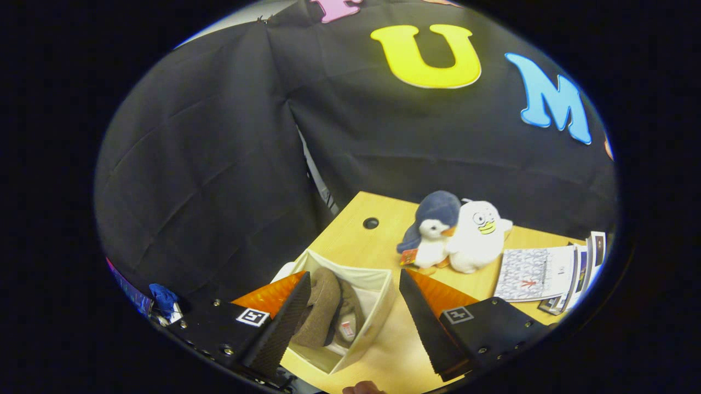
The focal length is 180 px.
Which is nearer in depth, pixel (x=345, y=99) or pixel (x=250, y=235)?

Pixel (x=345, y=99).

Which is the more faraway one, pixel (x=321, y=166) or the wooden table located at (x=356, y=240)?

Pixel (x=321, y=166).

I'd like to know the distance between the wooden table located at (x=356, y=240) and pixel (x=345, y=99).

Roughly 605 mm.

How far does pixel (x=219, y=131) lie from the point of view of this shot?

Roughly 516 mm.

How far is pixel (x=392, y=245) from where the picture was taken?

Roughly 539 mm.

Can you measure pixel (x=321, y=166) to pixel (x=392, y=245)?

Roughly 634 mm.

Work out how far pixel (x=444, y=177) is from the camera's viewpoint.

Roughly 599 mm.

